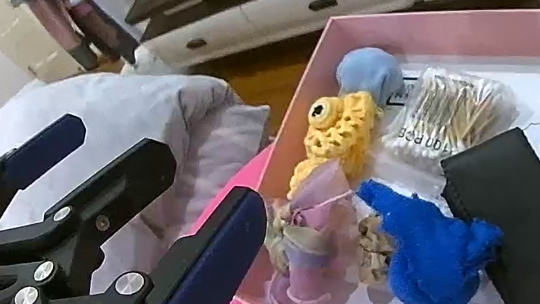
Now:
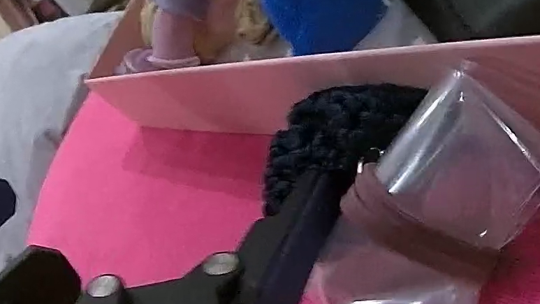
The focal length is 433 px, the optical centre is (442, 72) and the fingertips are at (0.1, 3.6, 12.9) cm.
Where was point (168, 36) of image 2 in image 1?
[303, 283]
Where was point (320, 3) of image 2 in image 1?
out of view
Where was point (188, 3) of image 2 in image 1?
[317, 261]
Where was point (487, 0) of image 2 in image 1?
out of view
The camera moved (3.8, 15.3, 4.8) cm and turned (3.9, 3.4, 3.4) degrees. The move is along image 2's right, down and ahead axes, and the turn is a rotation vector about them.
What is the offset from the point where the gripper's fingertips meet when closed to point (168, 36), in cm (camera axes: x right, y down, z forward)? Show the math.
In image 1: (303, 283)
Lens distortion: too large to triangulate
Estimated depth: about 15.4 cm
Right of the camera: about -11.4 cm
Down from the camera: about -1.5 cm
Offset = (right, down, depth) - fingertips = (-11.4, -1.5, 15.4) - (0.1, 3.6, 12.9) = (-11.5, -5.1, 2.5) cm
Between the fingers? no
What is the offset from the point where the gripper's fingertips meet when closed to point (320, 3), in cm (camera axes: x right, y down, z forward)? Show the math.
In image 1: out of view, so can't triangulate
Estimated depth: about 14.0 cm
Right of the camera: about -4.1 cm
Down from the camera: about -2.3 cm
Offset = (right, down, depth) - fingertips = (-4.1, -2.3, 14.0) - (0.1, 3.6, 12.9) = (-4.2, -5.9, 1.1) cm
Between the fingers? no
